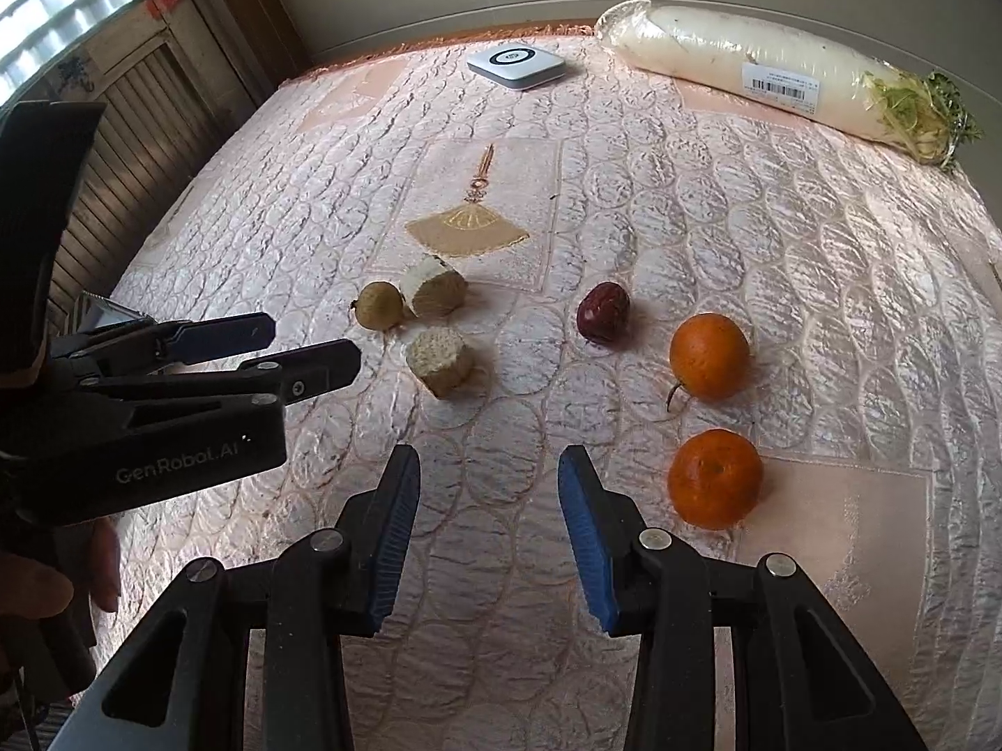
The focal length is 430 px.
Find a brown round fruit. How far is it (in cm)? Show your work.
Position in the image: (381, 306)
Opposite edges: (378, 281), (378, 331)
Size in the image = 331 − 281 = 50 px
Real size ≈ 2.5 cm
Depth = focal length × real size ÷ size in the image = 430 × 2.5 ÷ 50 = 21.5 cm
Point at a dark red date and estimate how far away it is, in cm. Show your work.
Position in the image: (604, 312)
Opposite edges: (577, 308), (629, 317)
Size in the image = √((629 − 577)² + (317 − 308)²) = 53 px
Real size ≈ 2.2 cm
Depth = focal length × real size ÷ size in the image = 430 × 2.2 ÷ 53 = 17.8 cm
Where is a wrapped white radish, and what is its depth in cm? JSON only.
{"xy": [779, 67], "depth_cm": 19.9}
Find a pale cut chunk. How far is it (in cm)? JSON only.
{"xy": [437, 285], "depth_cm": 19.4}
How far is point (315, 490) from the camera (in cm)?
17.9
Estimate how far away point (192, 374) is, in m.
0.108
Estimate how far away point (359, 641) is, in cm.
13.8
